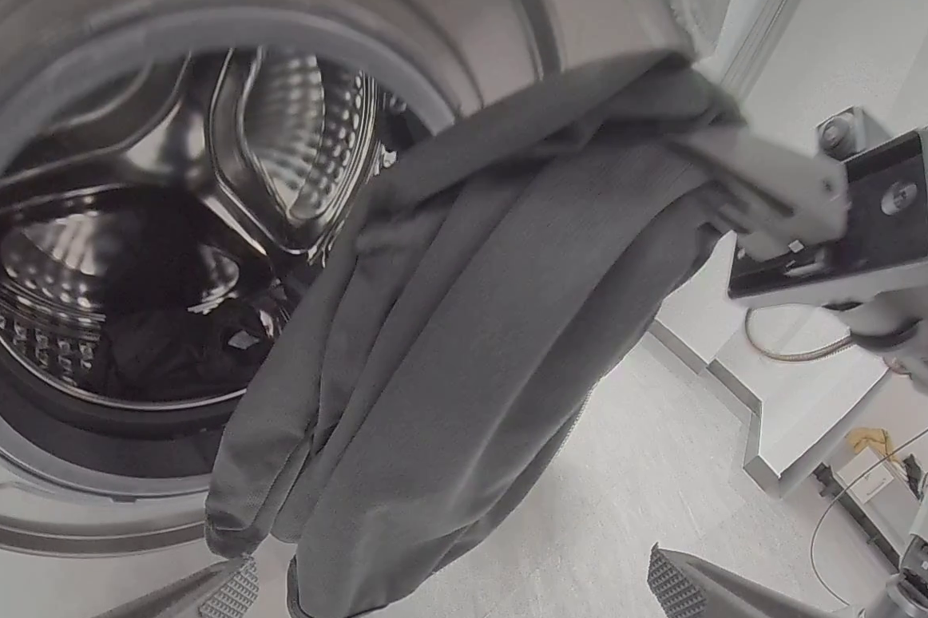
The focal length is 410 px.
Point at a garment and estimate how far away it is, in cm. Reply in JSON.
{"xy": [495, 271], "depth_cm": 11.2}
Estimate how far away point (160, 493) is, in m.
0.25
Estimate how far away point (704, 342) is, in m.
2.07
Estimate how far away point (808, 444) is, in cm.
130.5
